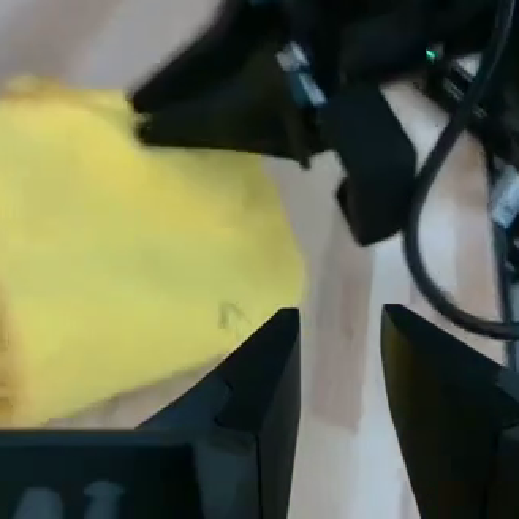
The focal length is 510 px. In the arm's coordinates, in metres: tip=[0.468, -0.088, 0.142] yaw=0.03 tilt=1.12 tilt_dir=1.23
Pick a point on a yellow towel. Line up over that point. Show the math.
Yellow towel: at (87, 255)
Spot straight below the gripper: (104, 460)
Gap right in the picture: about -0.034 m
Gap up in the picture: about 0.062 m
Picture right, in the arm's axes = (cos(yaw), sin(yaw)) = (cos(0.03), sin(0.03)) = (1.000, 0.030)
Picture up, in the arm's axes = (-sin(yaw), cos(yaw)) = (-0.030, 1.000)
Move = gap right * picture right + gap up * picture up = -0.034 * (1.000, 0.030) + 0.062 * (-0.030, 1.000) = (-0.036, 0.061) m
Goal = tip + move = (0.468, -0.088) + (-0.036, 0.061) = (0.432, -0.027) m
Length of the move = sqrt((-0.036)^2 + 0.061^2) = 0.071 m
Lined up already (within 0.02 m)? 0.071 >= 0.02, so no
